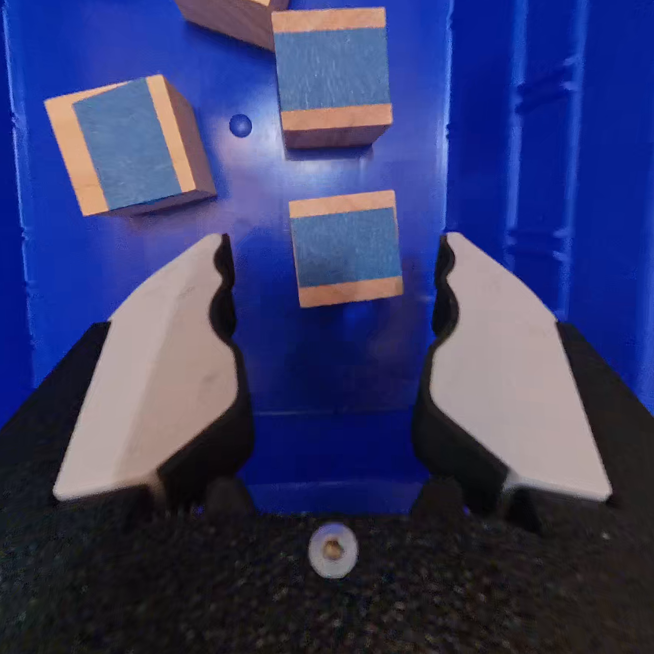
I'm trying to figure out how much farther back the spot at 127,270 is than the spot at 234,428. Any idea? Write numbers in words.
Four inches.

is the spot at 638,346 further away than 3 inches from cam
Yes.

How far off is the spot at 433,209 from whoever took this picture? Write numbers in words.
Seven inches.

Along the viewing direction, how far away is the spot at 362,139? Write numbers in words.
Six inches.

